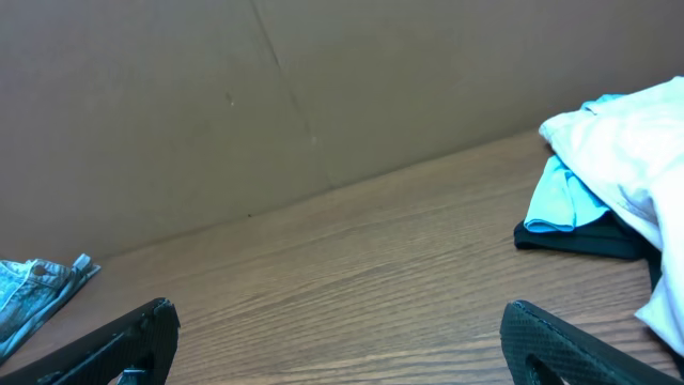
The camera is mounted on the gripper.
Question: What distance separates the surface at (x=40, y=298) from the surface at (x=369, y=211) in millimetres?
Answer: 612

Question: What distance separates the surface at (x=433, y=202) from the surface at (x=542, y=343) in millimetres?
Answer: 422

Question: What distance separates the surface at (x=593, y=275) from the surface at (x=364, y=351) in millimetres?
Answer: 208

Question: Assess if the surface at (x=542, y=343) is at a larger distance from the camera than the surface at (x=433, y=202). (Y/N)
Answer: N

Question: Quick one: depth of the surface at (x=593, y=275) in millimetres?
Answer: 293

